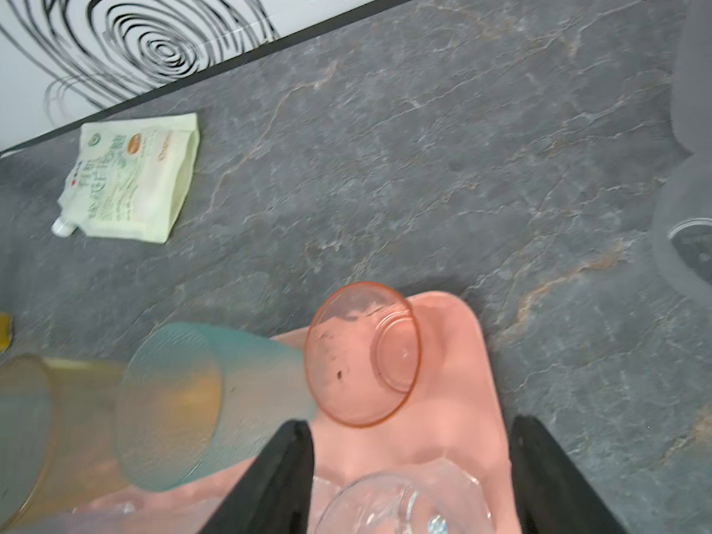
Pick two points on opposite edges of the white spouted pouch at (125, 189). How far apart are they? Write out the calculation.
True size ≈ 14.4 cm
Endpoints: (122, 238), (130, 119)
Apparent size = √((130 − 122)² + (238 − 119)²) = 119 px
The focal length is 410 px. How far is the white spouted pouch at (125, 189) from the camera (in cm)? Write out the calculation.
Distance from the camera = focal length × true size ÷ apparent size = 410 × 14.4 ÷ 119 = 49.6 cm
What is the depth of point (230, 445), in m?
0.217
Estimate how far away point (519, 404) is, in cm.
26.4
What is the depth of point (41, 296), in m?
0.475
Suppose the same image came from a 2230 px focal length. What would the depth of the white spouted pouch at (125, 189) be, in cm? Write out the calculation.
Distance from the camera = focal length × true size ÷ apparent size = 2230 × 14.4 ÷ 119 = 269.8 cm
